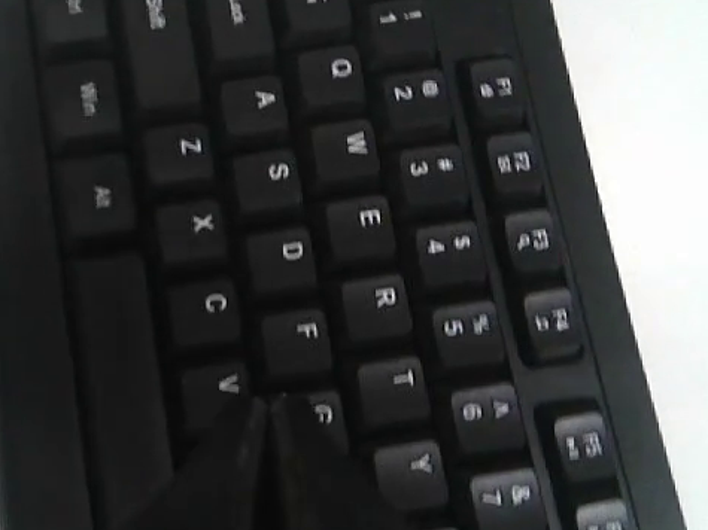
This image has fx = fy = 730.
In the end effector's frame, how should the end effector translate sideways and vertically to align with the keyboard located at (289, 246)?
right 0.2 inches and up 1.0 inches

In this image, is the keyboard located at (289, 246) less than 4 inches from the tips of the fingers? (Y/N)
Y

